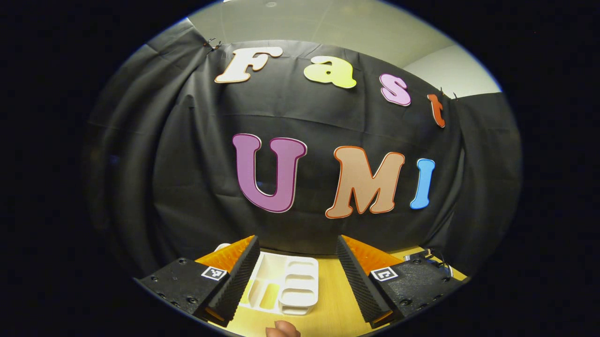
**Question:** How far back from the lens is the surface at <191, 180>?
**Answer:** roughly 51.4 cm

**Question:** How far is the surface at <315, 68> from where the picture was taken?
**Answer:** roughly 54.6 cm

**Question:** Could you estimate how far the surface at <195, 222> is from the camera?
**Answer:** roughly 53.6 cm

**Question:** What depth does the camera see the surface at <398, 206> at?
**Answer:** roughly 58.5 cm

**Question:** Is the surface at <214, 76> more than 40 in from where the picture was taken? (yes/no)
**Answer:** no

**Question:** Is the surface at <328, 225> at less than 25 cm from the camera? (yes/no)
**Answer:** no

